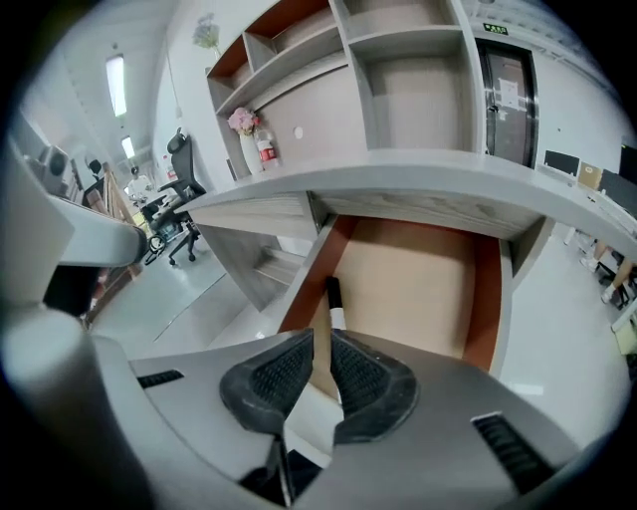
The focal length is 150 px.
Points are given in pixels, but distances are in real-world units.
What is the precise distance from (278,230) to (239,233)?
22.83 inches

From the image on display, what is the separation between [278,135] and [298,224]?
0.61 m

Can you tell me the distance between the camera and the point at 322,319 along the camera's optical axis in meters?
0.17

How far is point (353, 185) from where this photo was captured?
73mm

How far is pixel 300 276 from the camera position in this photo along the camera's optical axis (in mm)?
151

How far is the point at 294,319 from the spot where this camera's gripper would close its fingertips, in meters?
0.05

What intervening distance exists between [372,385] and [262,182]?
0.15 meters

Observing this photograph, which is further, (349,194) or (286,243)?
(286,243)

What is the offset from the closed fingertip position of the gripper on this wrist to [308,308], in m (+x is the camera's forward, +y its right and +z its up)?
(0.056, -0.008, -0.005)

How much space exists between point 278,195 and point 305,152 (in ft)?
1.65

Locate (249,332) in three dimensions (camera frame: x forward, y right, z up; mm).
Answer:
(816, -441, -463)

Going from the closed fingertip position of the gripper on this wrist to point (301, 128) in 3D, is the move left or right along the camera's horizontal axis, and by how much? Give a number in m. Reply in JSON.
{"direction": "left", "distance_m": 0.069}

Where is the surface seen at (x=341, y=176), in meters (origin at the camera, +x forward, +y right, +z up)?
(0.074, 0.011, 0.042)

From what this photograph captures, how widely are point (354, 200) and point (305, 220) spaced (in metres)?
0.06

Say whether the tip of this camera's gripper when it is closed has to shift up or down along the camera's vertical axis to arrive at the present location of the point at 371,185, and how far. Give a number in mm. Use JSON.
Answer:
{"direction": "up", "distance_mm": 88}

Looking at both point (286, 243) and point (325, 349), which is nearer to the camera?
point (325, 349)

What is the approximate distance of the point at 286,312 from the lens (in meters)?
0.14

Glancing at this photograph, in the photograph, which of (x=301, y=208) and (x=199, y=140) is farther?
(x=199, y=140)

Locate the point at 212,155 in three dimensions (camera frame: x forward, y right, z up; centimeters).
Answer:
(88.1, -84.0, 78.2)

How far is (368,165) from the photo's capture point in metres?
0.06

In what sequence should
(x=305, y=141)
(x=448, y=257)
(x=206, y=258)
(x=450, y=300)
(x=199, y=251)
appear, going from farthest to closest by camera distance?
(x=199, y=251), (x=206, y=258), (x=305, y=141), (x=448, y=257), (x=450, y=300)

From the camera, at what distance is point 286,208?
0.17m

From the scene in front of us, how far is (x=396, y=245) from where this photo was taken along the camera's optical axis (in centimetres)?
18.5

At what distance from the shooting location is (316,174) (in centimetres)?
8.1

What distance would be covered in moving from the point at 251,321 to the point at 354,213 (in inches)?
38.60

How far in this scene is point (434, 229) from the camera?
174 millimetres

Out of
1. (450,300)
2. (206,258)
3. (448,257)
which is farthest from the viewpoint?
(206,258)
